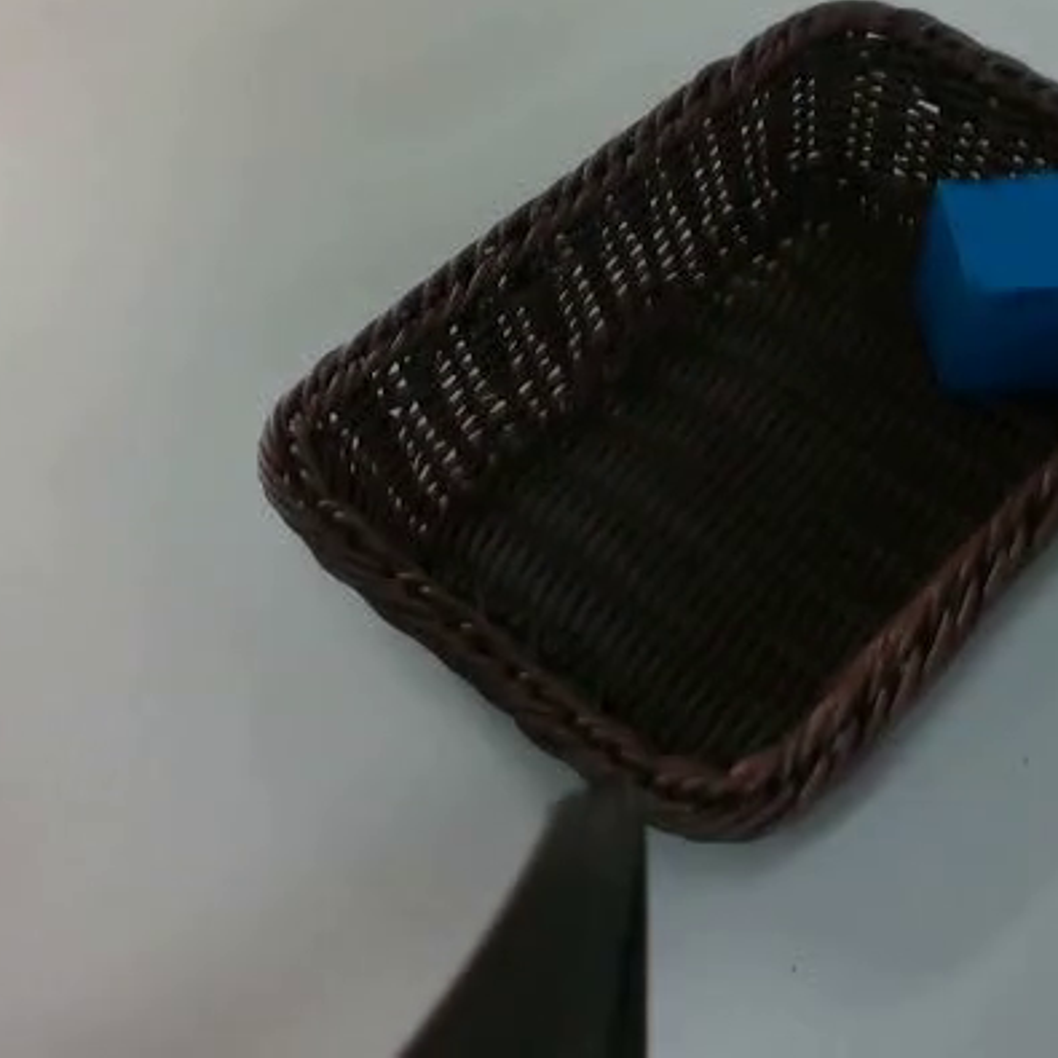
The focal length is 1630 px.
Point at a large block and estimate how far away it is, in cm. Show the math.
Pixel: (1019, 282)
Edge pixels: (1023, 175), (1023, 392)
Size in the image = 392 − 175 = 217 px
Real size ≈ 6.9 cm
Depth = focal length × real size ÷ size in the image = 1630 × 6.9 ÷ 217 = 51.8 cm
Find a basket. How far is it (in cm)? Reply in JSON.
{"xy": [512, 247], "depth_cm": 50.0}
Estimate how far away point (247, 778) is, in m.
0.467
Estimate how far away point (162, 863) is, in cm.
45.1
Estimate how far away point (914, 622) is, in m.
0.422
